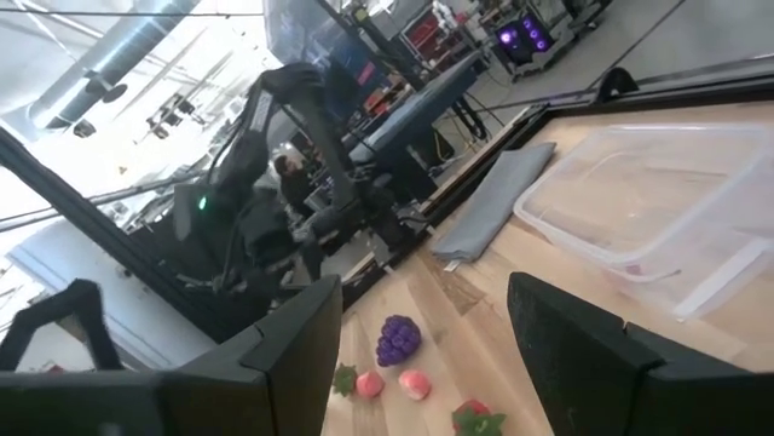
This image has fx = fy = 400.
Query: If the items were numbered upward starting from the bottom of the picture, which of the strawberry at (x=474, y=419) or the produce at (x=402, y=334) gets the smaller number?
Result: the strawberry
Query: Flicking between left and right images of a stereo camera here, which would appear to jump less: the strawberry at (x=474, y=419) or the produce?
Result: the produce
Query: Suppose someone stood far beyond both objects, looking straight back toward the camera. Which would be farther from them, the strawberry at (x=474, y=419) or the produce?
Result: the strawberry
